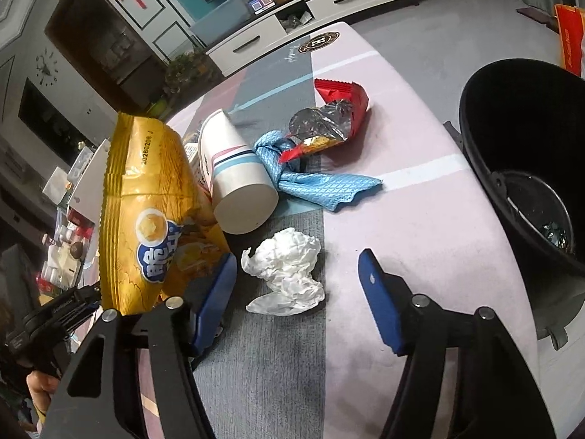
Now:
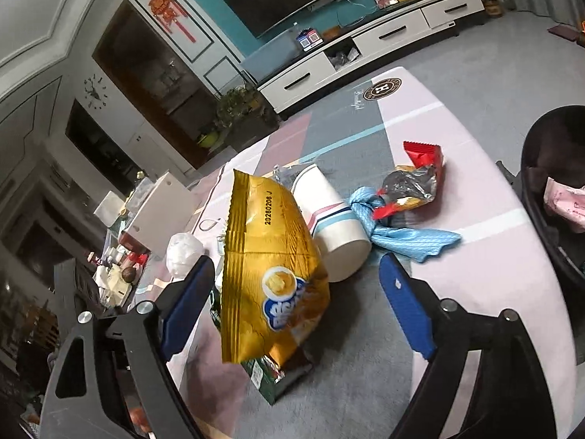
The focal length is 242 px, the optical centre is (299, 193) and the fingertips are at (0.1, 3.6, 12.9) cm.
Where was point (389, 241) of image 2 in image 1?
[297, 187]
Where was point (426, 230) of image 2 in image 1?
[341, 175]
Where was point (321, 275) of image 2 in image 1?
[207, 221]
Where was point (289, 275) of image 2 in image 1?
[160, 218]
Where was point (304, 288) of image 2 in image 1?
[179, 234]
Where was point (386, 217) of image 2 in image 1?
[295, 162]
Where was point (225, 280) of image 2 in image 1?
[103, 226]
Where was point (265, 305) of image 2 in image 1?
[138, 252]
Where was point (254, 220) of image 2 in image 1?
[133, 161]
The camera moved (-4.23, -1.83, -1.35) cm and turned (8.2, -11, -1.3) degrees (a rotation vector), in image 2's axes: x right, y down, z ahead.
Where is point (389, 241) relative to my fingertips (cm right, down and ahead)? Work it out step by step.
In image 1: (297, 187)
Lens distortion: too large to triangulate
Depth by eye ≈ 18.8 cm
Right of the camera ≈ 7.4 cm
Down from the camera ≈ 3.9 cm
Offset = (right, down, depth) − fingertips = (7.4, 3.9, 18.8) − (0.1, 3.6, 12.9) = (7.3, 0.3, 5.9) cm
Between the fingers? no
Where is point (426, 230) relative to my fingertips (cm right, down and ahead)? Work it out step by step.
In image 1: (341, 175)
Lens distortion: too large to triangulate
Depth by eye ≈ 18.1 cm
Right of the camera ≈ 10.6 cm
Down from the camera ≈ 3.1 cm
Offset = (right, down, depth) − fingertips = (10.6, 3.1, 18.1) − (0.1, 3.6, 12.9) = (10.5, -0.5, 5.2) cm
Between the fingers? no
